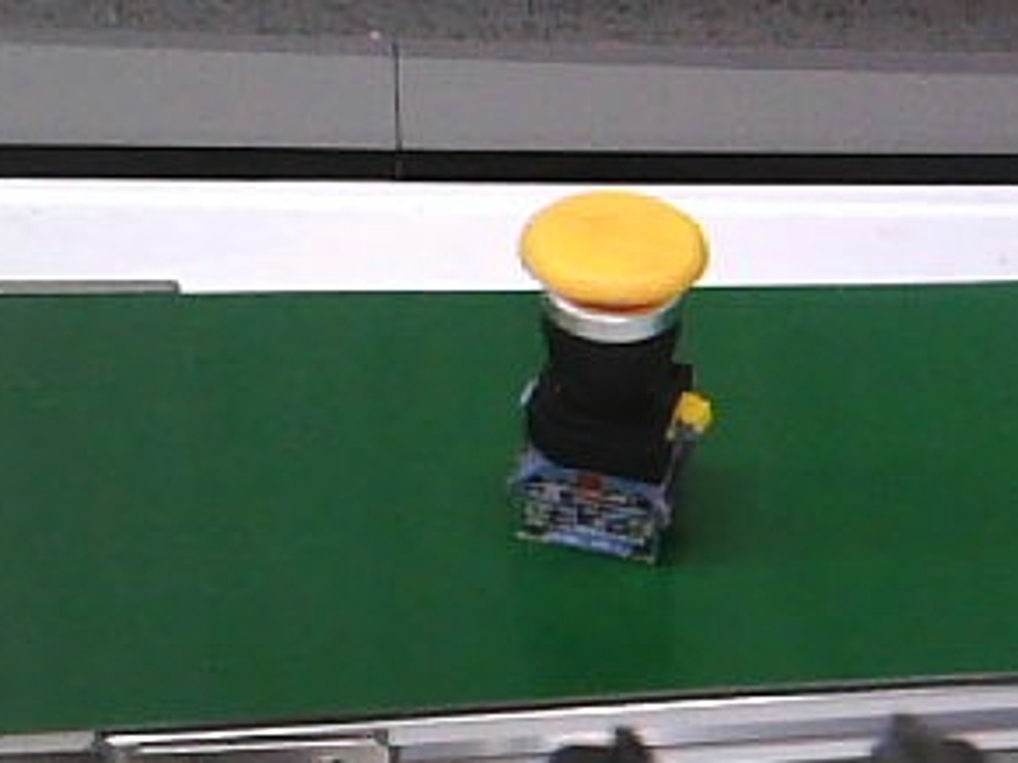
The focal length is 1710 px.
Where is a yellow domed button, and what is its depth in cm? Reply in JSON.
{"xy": [599, 250], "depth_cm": 35.0}
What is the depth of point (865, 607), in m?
0.375
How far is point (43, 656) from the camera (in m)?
0.341
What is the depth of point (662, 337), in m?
0.355
